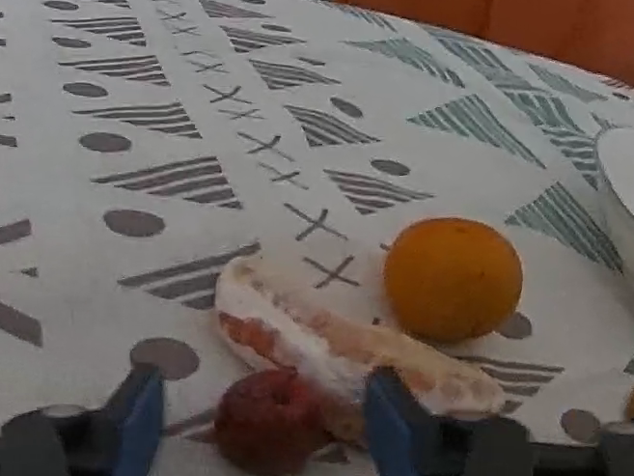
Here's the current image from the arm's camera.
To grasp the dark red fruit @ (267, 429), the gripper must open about 24mm.
